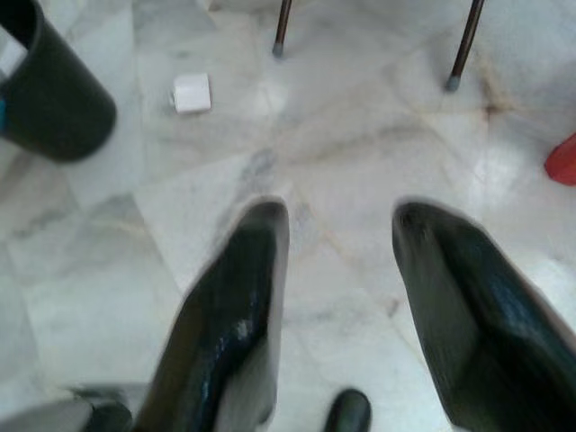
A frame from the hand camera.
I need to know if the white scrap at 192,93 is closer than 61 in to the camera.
yes
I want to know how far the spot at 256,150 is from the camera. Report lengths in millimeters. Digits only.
792
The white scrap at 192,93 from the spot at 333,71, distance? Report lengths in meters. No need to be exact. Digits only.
0.33
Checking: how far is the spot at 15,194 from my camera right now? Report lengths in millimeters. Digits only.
879
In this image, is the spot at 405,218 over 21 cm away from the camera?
no
